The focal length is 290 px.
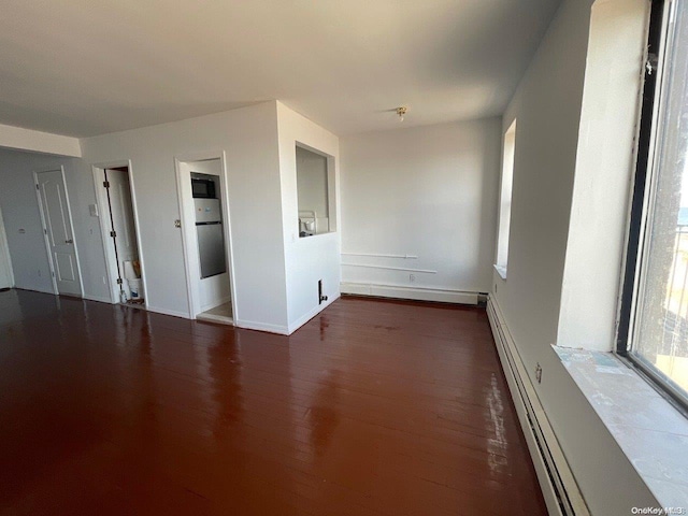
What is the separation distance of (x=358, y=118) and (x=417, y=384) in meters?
3.04

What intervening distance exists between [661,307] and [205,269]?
4285 millimetres

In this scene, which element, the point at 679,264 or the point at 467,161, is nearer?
the point at 679,264

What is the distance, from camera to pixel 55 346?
3098 millimetres

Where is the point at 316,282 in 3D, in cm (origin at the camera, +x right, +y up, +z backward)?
(-38, -33, -395)

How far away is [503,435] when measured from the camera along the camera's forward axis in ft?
5.79

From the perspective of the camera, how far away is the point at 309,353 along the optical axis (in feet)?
9.37

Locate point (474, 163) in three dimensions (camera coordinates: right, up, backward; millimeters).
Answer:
(1752, 1262, -3846)

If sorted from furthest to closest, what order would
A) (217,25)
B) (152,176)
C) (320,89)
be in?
(152,176) > (320,89) > (217,25)

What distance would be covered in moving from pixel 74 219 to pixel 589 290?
6.29 metres

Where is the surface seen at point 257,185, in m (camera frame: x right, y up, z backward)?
(-0.95, 0.80, -3.15)

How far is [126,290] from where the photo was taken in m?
4.58

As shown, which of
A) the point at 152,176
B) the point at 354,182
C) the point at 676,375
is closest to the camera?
the point at 676,375

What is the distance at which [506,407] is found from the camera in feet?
6.60

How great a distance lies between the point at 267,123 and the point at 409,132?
6.85 feet

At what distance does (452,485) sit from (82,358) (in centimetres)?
344

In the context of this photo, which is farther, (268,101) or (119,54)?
(268,101)

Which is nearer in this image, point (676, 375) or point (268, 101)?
point (676, 375)

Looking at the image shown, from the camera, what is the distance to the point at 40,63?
6.88 ft

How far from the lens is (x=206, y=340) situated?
320 cm

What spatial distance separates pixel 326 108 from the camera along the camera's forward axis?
10.3 ft

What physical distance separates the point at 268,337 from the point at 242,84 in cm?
252

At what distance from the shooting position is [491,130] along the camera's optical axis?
146 inches
